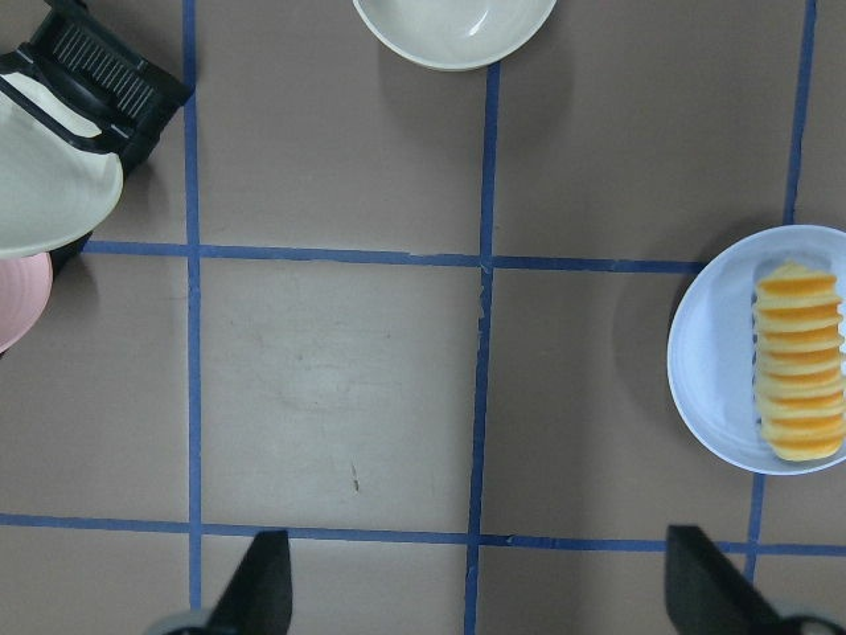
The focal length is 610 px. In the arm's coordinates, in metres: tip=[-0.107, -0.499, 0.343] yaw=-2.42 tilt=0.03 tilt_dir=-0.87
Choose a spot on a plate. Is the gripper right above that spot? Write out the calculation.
Plate: at (701, 356)
Spot straight below the gripper: (444, 354)
Gap right in the picture ≈ 0.212 m
Gap up in the picture ≈ -0.006 m
Picture right, in the arm's axes = (cos(yaw), sin(yaw)) = (cos(-2.42), sin(-2.42)) = (-0.751, -0.661)
Picture up, in the arm's axes = (-sin(yaw), cos(yaw)) = (0.661, -0.751)
Move = gap right × picture right + gap up × picture up = 0.212 × (-0.751, -0.661) + (-0.006) × (0.661, -0.751) = (-0.163, -0.136) m
Target = tip + move = (-0.107, -0.499) + (-0.163, -0.136) = (-0.270, -0.635) m
Distance to move = √((-0.163)² + (-0.136)²) = 0.212 m
Lined up (within 0.02 m)? 0.212 ≥ 0.02, so no
